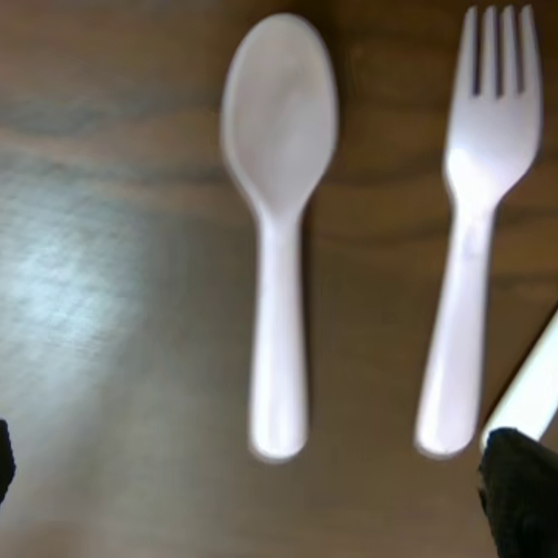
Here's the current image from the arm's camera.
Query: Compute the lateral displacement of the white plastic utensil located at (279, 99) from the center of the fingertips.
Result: right 11 mm
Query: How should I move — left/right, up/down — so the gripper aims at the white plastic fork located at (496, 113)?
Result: right 74 mm / up 54 mm
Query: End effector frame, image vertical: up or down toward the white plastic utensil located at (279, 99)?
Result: up
